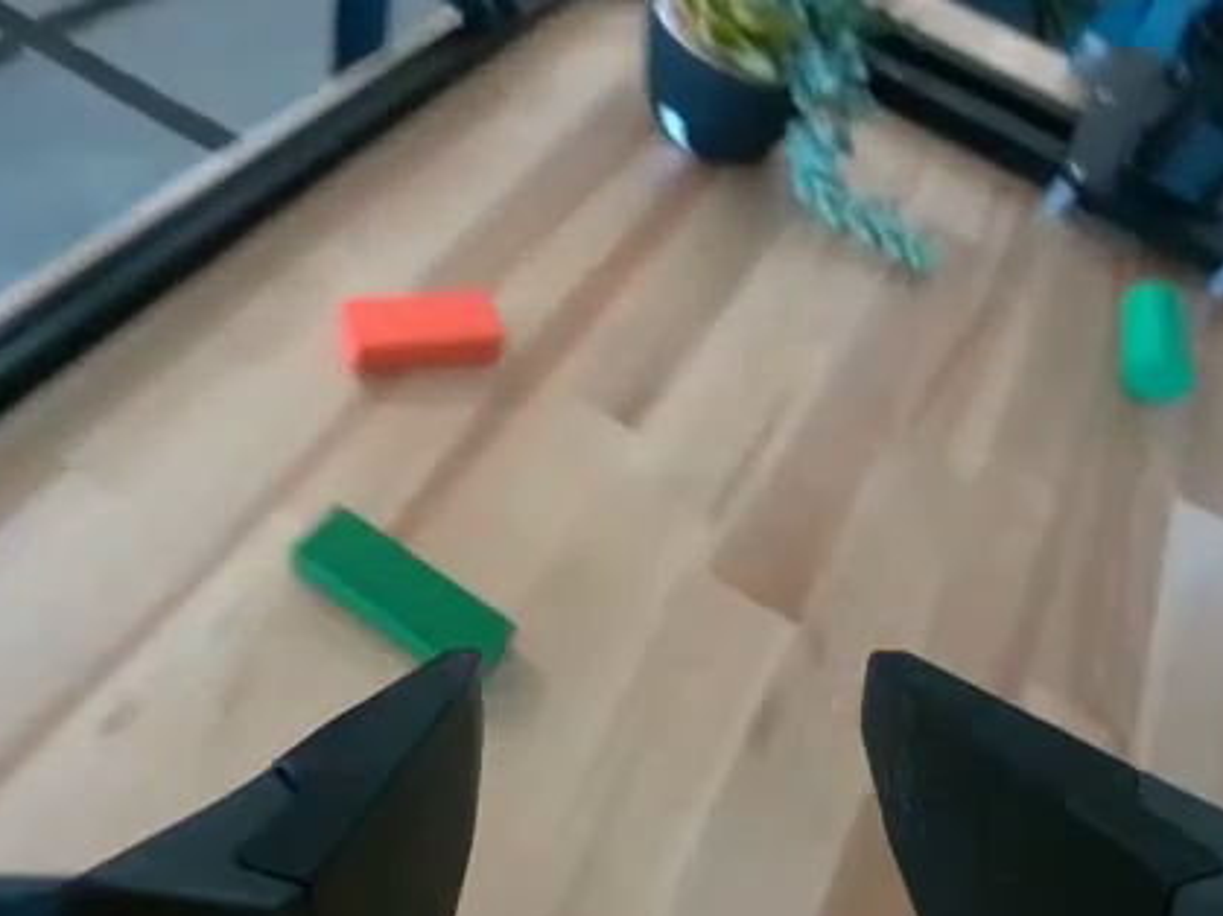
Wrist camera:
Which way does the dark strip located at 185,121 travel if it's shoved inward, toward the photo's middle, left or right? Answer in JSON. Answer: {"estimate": "right"}
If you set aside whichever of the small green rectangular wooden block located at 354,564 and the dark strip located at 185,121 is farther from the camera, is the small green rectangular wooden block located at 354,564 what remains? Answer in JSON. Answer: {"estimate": "yes"}
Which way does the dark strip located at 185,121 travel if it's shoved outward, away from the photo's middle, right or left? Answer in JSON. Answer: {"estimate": "left"}
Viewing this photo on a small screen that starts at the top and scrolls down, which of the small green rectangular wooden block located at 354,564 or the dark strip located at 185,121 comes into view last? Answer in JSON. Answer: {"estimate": "the small green rectangular wooden block"}
